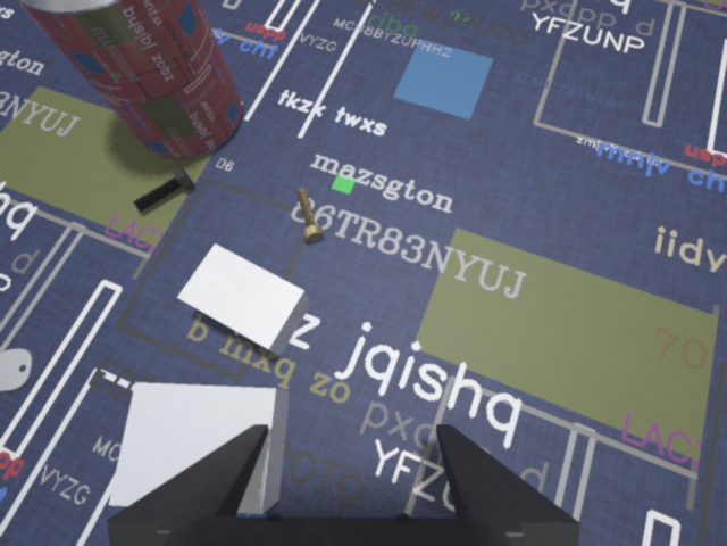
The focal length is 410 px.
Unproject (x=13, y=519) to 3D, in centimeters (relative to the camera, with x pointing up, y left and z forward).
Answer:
(-12.2, 17.4, 20.2)

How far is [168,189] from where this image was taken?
0.253m

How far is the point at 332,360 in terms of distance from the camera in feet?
0.727

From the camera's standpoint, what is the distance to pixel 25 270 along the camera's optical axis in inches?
9.70

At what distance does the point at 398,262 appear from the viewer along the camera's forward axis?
0.784 feet

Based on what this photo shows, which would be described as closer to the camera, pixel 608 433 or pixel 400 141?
pixel 608 433

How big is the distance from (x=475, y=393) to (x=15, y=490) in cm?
24.0

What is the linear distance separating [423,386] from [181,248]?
6.46 inches

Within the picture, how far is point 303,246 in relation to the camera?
0.245 meters

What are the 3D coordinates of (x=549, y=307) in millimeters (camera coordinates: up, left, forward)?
(-19, -104, 227)

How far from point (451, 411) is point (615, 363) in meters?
0.091

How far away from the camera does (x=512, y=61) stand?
0.285 meters

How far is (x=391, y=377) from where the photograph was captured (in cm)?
21.8

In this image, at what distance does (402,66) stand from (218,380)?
24.0 centimetres

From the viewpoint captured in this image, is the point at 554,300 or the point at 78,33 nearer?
the point at 78,33

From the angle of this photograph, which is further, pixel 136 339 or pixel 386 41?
pixel 386 41

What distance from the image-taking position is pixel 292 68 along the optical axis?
29.0 centimetres
